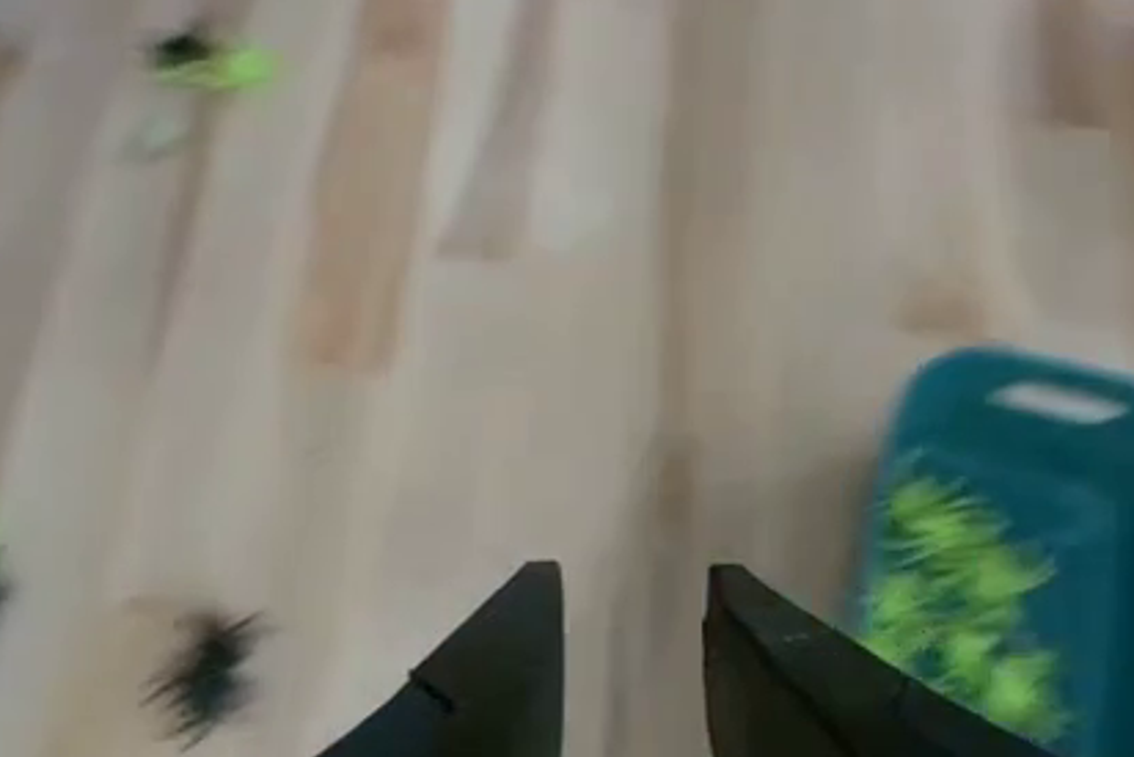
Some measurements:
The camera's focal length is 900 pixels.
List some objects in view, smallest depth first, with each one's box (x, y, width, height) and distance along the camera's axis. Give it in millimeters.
green spiky toy: [862, 473, 209, 270], 284 mm
black spiky toy: [146, 611, 118, 138], 289 mm
black spiky toy: [149, 22, 71, 50], 369 mm

